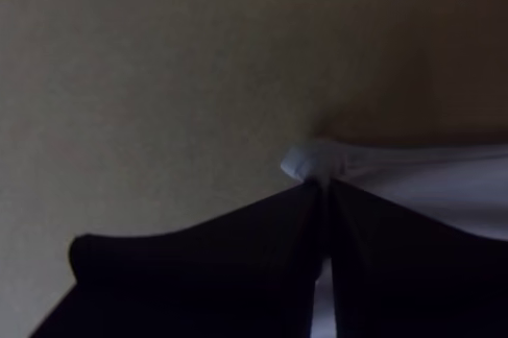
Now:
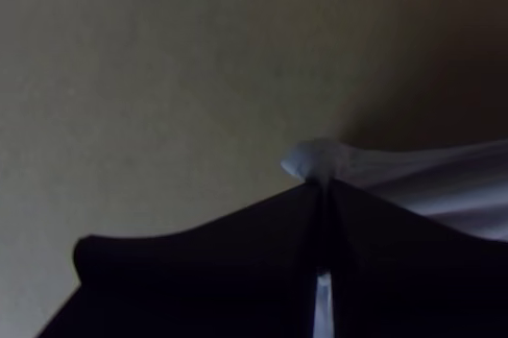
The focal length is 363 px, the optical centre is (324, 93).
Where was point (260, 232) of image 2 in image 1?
on the gripper
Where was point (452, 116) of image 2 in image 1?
out of view
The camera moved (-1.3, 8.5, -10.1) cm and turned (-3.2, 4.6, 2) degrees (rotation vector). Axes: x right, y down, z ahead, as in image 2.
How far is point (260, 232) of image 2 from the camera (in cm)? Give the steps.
Same point in image 1: it moves with the camera, so can't triangulate
Estimated depth ≈ 6.2 cm
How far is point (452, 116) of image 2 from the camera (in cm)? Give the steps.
Same point in image 1: out of view, so can't triangulate
Estimated depth ≈ 22.0 cm
